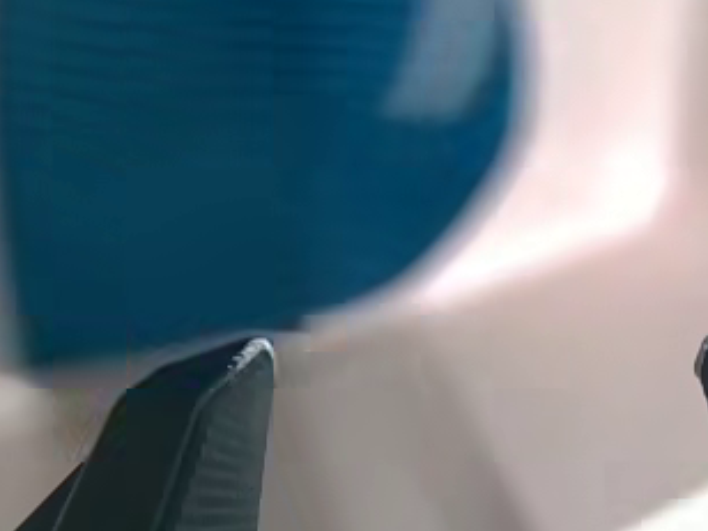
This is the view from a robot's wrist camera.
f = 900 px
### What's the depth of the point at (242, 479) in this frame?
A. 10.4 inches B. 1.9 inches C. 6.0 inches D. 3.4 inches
D.

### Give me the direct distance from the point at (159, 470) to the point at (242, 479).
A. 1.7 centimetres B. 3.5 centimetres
A.

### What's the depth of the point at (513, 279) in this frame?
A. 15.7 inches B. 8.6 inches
B.

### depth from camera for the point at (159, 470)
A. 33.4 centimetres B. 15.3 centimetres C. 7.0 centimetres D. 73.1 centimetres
C.

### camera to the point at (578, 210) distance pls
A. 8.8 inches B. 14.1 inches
A.

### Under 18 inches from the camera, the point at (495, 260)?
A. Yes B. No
A.

